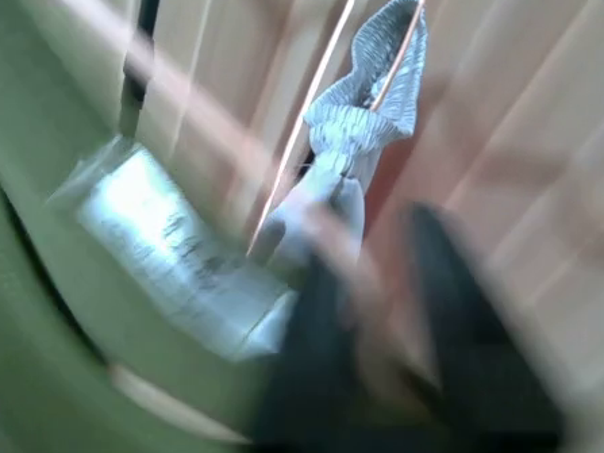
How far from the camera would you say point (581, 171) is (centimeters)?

49.5 centimeters

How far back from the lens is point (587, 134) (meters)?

0.474 meters

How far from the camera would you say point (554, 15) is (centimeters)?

43.1 centimeters

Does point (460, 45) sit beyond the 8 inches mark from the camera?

yes

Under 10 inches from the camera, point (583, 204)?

no

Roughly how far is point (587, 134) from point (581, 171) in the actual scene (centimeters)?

4.5 centimeters

